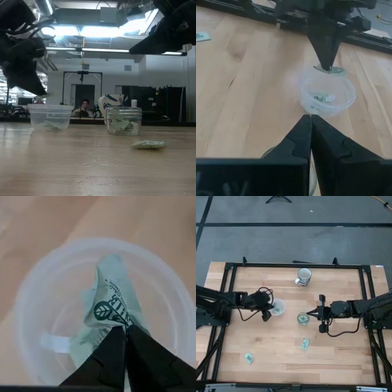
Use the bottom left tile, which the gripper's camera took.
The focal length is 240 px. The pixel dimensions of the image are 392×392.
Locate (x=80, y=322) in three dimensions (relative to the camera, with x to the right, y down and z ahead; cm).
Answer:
(-1.3, 2.2, 17.9)

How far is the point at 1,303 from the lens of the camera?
0.18 metres

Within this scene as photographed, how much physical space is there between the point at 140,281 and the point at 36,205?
0.419 feet

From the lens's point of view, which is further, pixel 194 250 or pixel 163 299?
pixel 194 250

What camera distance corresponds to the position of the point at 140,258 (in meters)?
0.16

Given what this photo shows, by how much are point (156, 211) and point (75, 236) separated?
9.2cm

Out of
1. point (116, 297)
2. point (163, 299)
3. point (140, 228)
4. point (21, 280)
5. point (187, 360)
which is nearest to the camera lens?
point (116, 297)

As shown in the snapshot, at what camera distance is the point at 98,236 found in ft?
0.73

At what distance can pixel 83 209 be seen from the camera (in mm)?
232

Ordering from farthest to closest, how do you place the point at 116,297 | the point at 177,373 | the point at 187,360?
the point at 187,360 → the point at 116,297 → the point at 177,373

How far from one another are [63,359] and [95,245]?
0.08 meters

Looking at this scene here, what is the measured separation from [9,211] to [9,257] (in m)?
0.05

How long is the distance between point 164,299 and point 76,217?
0.397 ft

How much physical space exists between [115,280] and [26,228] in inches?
5.24

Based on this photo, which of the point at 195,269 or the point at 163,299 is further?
the point at 195,269

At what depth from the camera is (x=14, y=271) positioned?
0.634ft

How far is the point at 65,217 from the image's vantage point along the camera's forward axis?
8.84 inches

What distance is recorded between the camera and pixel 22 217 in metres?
0.22

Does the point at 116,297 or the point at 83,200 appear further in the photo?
the point at 83,200

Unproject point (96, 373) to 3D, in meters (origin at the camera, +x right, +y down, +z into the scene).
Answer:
(0.000, 0.021, 0.063)

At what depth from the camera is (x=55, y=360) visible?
0.16 m

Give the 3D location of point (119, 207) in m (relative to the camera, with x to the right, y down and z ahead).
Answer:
(0.021, -0.087, 0.241)

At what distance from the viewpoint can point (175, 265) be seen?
0.23 metres
